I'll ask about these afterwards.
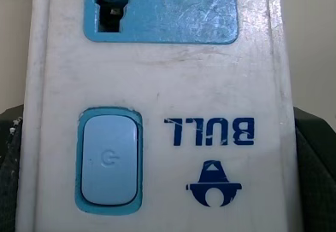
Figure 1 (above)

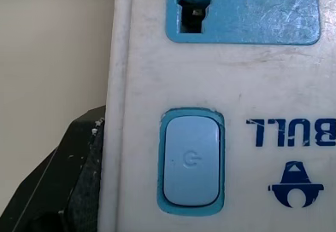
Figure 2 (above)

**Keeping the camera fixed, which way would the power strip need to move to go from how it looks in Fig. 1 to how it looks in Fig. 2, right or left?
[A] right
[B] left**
A

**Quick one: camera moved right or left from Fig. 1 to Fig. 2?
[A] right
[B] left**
B

